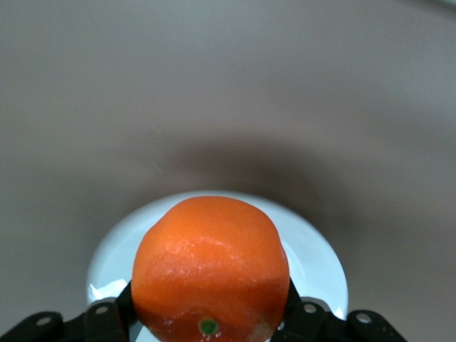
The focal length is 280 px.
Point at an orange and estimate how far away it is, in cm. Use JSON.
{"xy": [211, 277], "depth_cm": 10.8}
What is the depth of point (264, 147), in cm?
22.9
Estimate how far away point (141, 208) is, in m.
0.25
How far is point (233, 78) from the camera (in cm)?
21.0
